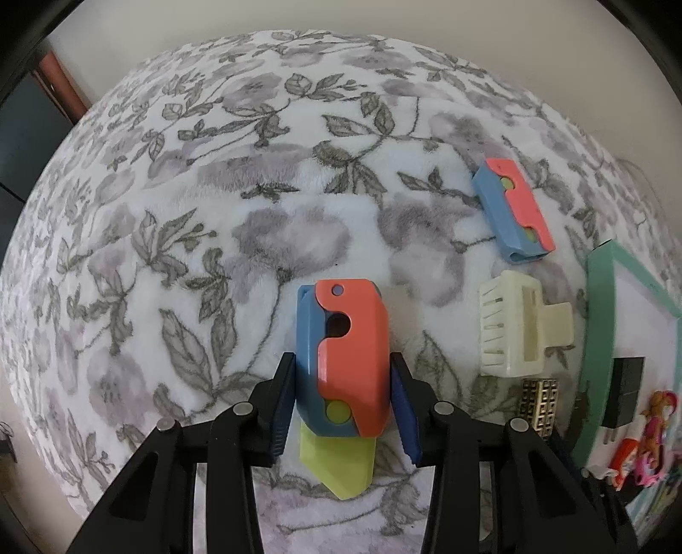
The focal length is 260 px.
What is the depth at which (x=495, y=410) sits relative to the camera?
0.384ft

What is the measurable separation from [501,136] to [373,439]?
0.793ft

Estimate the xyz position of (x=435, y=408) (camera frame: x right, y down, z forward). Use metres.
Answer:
(0.031, 0.037, 0.075)

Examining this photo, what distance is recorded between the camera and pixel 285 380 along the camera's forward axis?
0.314ft

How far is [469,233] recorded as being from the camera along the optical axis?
0.463 ft

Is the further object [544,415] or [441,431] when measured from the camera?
[544,415]

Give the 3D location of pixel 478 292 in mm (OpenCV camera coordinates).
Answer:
(78, 0, 133)

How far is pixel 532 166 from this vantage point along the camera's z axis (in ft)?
0.505

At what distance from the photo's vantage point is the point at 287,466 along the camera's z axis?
0.113 meters

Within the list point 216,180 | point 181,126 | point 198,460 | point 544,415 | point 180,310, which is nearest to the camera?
point 198,460

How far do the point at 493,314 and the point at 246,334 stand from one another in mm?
126

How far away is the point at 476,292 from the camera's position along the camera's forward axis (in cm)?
13.3

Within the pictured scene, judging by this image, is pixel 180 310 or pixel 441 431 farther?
pixel 180 310

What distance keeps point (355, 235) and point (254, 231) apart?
2.31 inches

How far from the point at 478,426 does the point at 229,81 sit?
0.344 metres

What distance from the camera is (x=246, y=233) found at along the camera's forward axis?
0.472ft

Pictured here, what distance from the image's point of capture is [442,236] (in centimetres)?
14.1

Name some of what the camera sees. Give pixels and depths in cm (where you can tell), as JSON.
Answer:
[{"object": "teal-rimmed tray", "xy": [597, 307]}, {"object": "orange-and-blue toy knife", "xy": [348, 354], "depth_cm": 10.5}, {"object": "yellow-green blade", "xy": [339, 465], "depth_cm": 9.9}]
